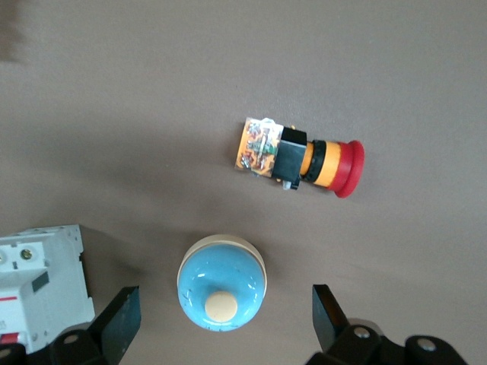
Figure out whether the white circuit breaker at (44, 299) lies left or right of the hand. left
